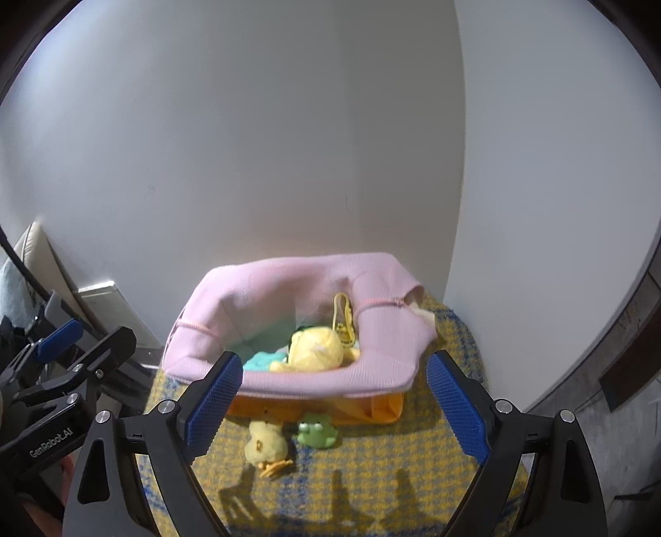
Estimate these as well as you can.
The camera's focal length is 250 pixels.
Question: Give the pixel coordinates of a yellow plush.
Answer: [316, 349]

